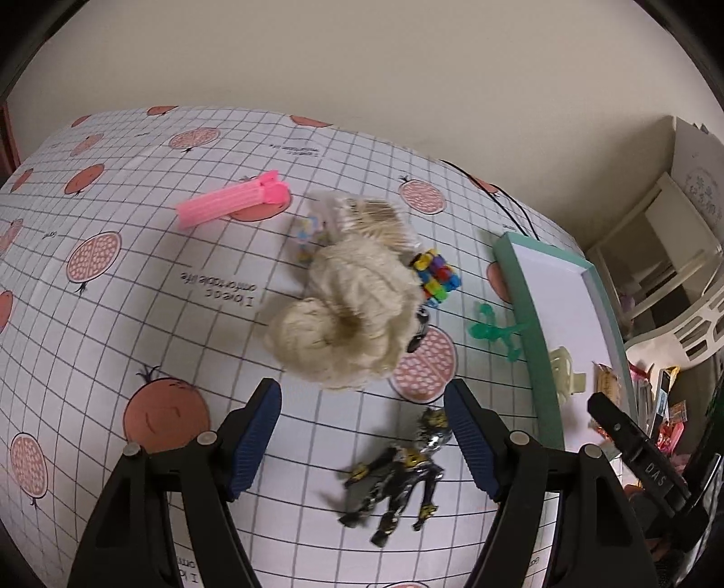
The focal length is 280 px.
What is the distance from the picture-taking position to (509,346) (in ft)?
0.789

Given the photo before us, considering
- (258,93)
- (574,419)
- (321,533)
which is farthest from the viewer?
(258,93)

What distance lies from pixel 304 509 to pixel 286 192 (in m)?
0.259

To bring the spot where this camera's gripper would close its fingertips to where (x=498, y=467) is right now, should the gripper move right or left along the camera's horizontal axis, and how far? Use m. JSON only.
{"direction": "right", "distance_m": 0.040}

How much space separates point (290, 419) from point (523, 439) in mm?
141

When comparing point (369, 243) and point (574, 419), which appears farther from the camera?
point (574, 419)

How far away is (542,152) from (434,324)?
1.324ft

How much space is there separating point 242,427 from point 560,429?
25.1 centimetres

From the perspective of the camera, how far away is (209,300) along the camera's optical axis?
18.7 cm

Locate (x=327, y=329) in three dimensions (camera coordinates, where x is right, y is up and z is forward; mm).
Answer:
(-20, -12, 168)

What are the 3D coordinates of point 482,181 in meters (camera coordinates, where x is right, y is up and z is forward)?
(0.203, 0.216, 0.395)

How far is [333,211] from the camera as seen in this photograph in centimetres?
22.9

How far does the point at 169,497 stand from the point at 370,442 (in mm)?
146

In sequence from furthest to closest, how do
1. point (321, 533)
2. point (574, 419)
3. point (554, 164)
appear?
point (554, 164)
point (574, 419)
point (321, 533)

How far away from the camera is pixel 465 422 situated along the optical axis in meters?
0.088

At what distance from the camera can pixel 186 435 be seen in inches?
5.52

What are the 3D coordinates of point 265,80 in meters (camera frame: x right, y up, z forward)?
(-0.152, 0.371, 0.313)

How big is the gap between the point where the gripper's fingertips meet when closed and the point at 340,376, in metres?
0.030

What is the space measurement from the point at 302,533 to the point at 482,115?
54.6 cm

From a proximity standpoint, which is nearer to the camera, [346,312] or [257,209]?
[346,312]

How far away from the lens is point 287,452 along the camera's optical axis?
15.6cm

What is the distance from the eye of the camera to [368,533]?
142mm

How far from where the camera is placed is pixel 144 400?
0.457 feet

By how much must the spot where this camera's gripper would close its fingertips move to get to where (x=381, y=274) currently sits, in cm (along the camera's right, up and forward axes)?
(1.2, 5.5, 2.1)

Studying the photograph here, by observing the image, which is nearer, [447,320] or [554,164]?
[447,320]

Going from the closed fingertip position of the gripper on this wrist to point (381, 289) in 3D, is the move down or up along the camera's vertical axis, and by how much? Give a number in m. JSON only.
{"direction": "up", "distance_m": 0.046}

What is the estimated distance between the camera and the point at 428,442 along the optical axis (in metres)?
0.154
